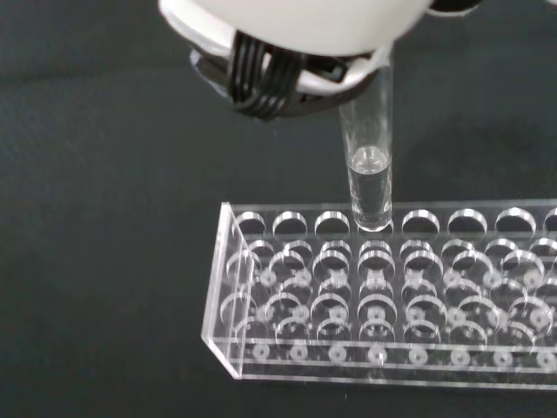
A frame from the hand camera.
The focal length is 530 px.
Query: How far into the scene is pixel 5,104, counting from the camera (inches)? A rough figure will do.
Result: 19
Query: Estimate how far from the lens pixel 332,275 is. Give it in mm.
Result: 355
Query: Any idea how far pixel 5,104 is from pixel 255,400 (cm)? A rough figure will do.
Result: 36
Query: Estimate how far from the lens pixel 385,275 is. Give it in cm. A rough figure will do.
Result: 35
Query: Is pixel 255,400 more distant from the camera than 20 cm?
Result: Yes
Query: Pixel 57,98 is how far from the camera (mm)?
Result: 490
